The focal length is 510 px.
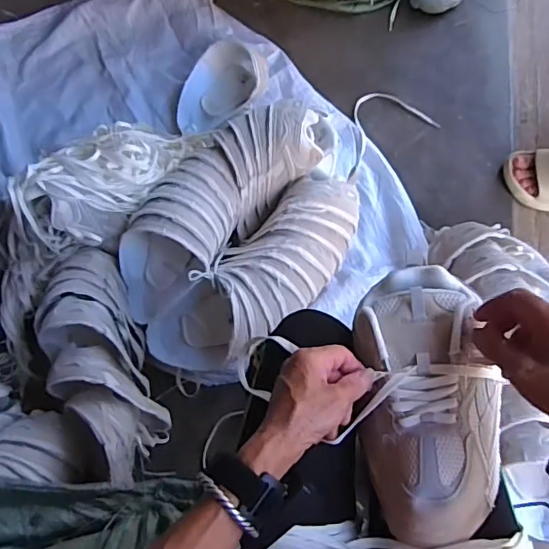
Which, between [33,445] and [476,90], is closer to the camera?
[33,445]

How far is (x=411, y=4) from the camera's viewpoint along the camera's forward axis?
1.245 metres

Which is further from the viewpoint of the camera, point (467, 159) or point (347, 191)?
point (467, 159)

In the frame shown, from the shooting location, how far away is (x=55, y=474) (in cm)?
86.7

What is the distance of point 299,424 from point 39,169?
29.67 inches

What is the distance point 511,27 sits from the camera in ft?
4.054

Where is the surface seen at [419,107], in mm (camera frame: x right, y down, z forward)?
(319, -364, 1164)

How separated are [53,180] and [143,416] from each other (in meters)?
0.441

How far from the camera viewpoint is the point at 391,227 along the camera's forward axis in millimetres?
1059

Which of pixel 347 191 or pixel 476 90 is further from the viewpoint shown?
pixel 476 90

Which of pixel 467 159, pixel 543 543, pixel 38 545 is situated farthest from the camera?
pixel 467 159

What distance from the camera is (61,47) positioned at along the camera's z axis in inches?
53.11

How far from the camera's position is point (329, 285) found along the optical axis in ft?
3.250

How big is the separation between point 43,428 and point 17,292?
0.297 m

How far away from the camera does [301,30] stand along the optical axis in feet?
4.160

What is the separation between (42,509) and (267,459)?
59.9 cm

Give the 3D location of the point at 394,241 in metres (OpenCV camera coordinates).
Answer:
(0.244, -0.063, 1.050)

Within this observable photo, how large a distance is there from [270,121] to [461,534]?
69.5 centimetres

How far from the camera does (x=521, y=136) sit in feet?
3.721

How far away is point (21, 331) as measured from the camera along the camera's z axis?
1.052 m

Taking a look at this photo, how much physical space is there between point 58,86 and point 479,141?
39.62 inches

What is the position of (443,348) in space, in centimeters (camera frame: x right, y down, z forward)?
(14.9, 6.7, 44.9)

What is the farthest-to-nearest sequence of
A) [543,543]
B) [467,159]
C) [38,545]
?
[467,159] → [543,543] → [38,545]
